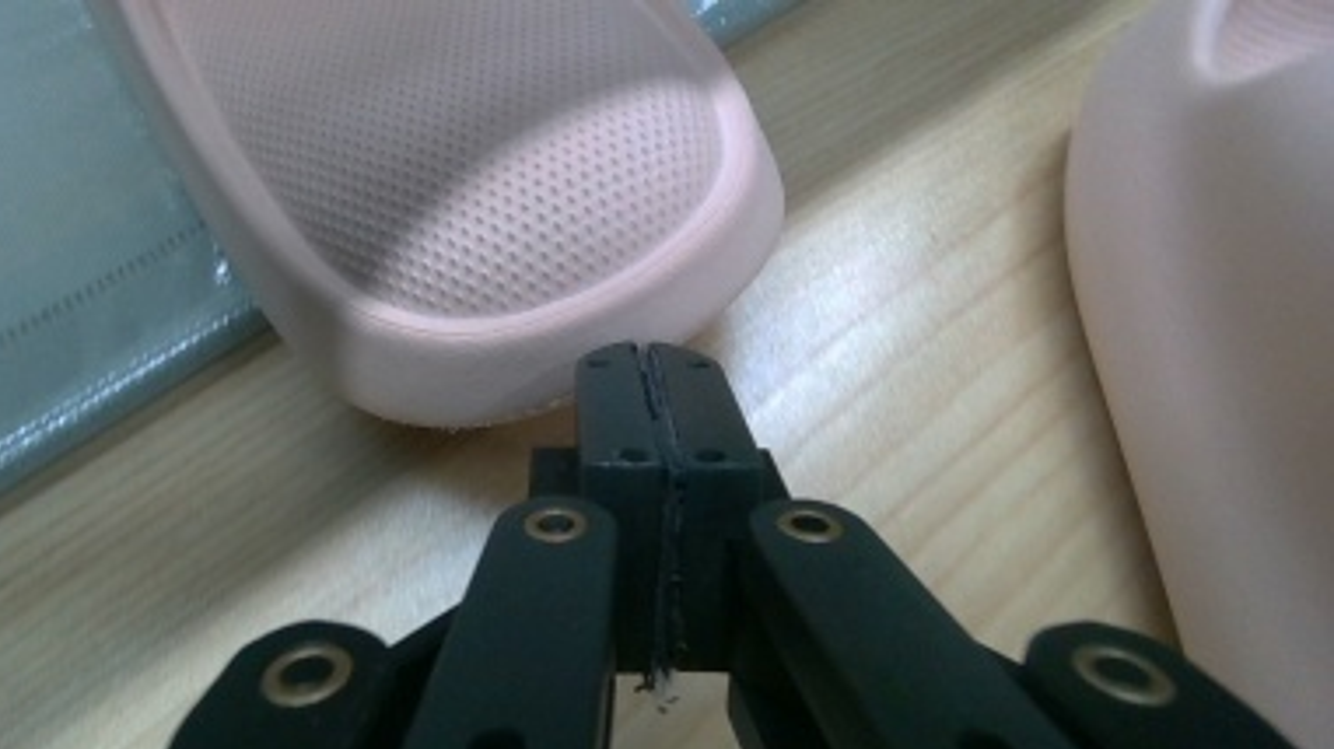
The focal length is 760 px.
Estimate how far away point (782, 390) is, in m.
0.142
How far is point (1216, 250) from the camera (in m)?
0.114
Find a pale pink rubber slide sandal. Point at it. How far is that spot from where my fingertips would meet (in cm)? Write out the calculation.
Where the fingertips would meet: at (625, 387), depth ≈ 10.8 cm
Pale pink rubber slide sandal: at (533, 194), depth ≈ 10.7 cm
Ahead = object depth − fingertip depth = 10.7 − 10.8 = -0.1 cm
Right of the fingertips ≈ -1.3 cm
Down from the fingertips ≈ -2.7 cm
Total distance = √(ahead² + right² + down²) = √((-0.1)² + (-1.3)² + (-2.7)²) = 3.0 cm
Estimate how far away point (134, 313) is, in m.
0.147
